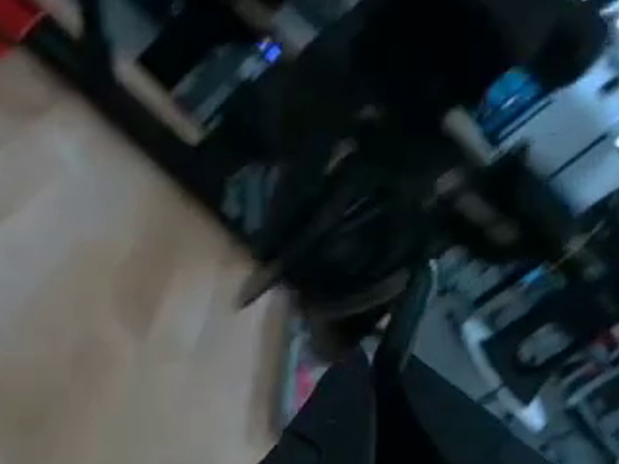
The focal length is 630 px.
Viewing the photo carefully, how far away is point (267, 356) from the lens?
1.938 ft

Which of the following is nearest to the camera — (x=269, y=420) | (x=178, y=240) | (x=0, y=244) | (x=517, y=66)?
(x=517, y=66)

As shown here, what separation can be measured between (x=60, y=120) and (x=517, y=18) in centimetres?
47.6

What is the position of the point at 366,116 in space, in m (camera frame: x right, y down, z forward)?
(0.022, -0.044, 0.244)

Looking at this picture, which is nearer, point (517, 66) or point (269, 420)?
point (517, 66)

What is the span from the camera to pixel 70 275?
1.479ft

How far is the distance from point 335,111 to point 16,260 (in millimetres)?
281

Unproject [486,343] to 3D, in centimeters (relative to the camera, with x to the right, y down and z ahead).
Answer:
(54.0, 34.0, 189.2)

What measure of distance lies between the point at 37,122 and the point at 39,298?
0.20 meters

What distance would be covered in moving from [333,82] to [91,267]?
0.30m

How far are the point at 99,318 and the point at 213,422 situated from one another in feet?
0.38

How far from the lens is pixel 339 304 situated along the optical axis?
0.22 m

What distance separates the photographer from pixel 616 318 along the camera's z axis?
170.8 centimetres

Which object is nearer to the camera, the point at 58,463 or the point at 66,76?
the point at 58,463

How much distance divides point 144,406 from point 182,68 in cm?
71.5

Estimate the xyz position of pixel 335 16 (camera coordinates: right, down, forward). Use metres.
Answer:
(0.010, -0.082, 0.245)

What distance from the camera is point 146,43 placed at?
1.03 m

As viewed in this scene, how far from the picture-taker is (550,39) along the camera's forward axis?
0.692ft

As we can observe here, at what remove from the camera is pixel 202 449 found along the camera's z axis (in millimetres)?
435

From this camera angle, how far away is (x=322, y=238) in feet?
0.73

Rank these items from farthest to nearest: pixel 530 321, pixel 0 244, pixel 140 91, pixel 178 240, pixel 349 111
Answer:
pixel 530 321 > pixel 140 91 > pixel 178 240 > pixel 0 244 > pixel 349 111

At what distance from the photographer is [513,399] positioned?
1794 millimetres

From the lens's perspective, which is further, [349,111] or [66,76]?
[66,76]
